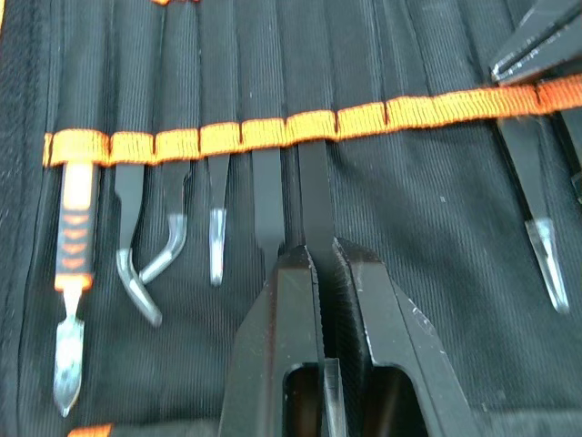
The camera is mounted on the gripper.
depth at the black tweezer @ 316,196 - 114 millimetres
depth at point 265,325 - 65 millimetres
depth at point 346,221 - 112 millimetres
